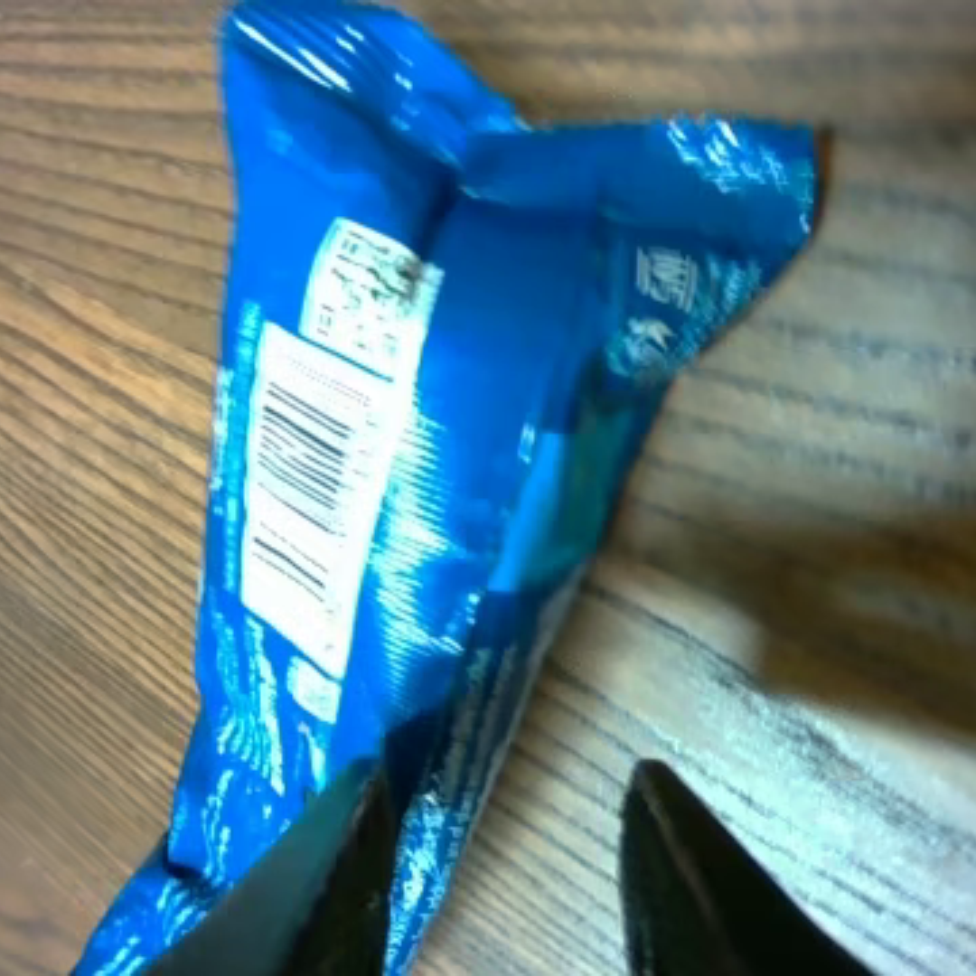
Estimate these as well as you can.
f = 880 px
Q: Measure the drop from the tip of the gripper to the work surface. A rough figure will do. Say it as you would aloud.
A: thirty millimetres
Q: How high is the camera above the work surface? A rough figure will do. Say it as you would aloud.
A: one hundred one millimetres
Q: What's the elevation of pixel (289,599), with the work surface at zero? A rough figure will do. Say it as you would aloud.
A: twenty-two millimetres
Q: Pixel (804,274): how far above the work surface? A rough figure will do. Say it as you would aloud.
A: zero millimetres
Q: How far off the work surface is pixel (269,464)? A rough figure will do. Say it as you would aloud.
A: twenty-one millimetres
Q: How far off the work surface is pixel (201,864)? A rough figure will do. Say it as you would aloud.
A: twenty-two millimetres
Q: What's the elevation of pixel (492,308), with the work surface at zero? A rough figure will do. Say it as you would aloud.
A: nineteen millimetres
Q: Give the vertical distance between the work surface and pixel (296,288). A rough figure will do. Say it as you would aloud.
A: twenty millimetres
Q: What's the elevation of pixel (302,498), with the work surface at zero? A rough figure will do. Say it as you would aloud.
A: twenty-one millimetres
